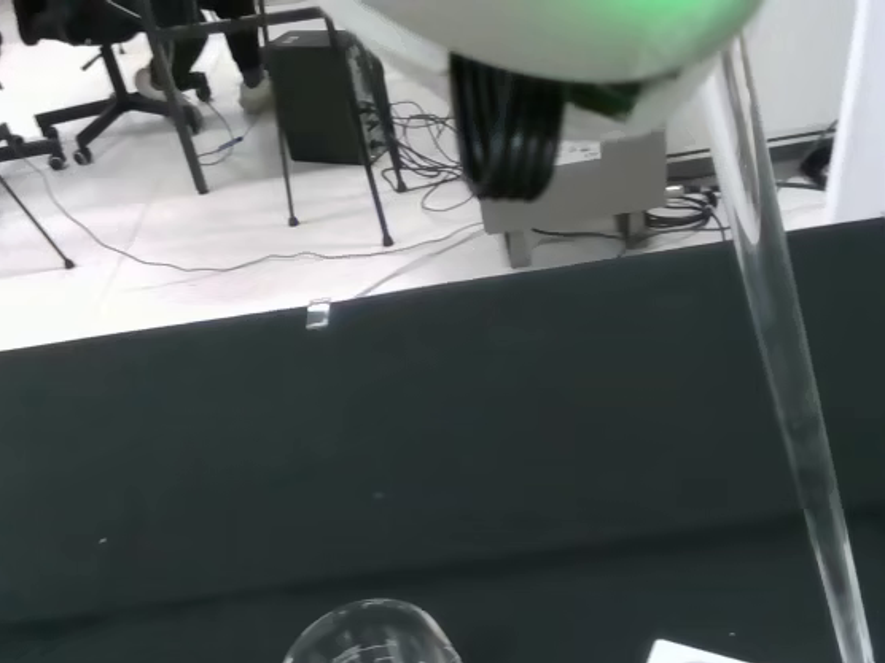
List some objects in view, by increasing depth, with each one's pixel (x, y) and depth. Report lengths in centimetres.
- gray metal box: [629, 175], 226.8 cm
- black computer tower: [312, 80], 291.1 cm

